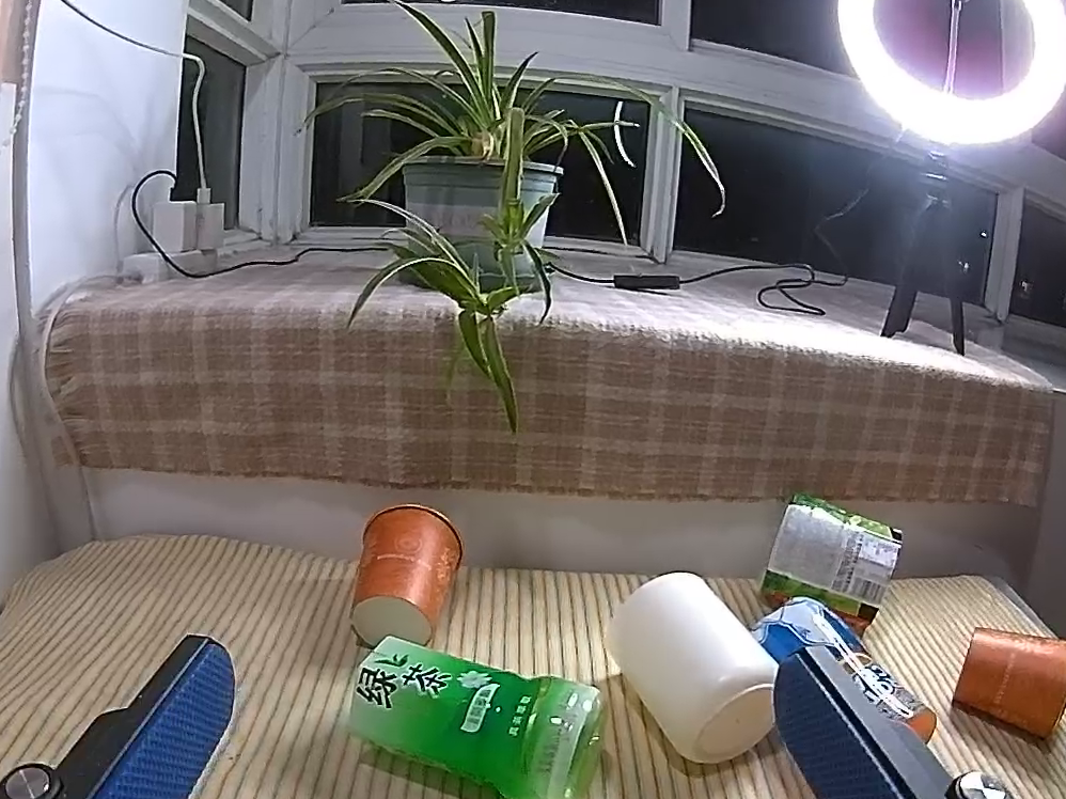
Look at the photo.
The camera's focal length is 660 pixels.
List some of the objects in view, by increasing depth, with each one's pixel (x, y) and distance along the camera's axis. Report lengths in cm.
- white plastic container: [702, 675]; 31.3 cm
- blue can: [802, 622]; 35.5 cm
- orange paper cup: [411, 555]; 41.8 cm
- potted spider plant: [507, 262]; 42.4 cm

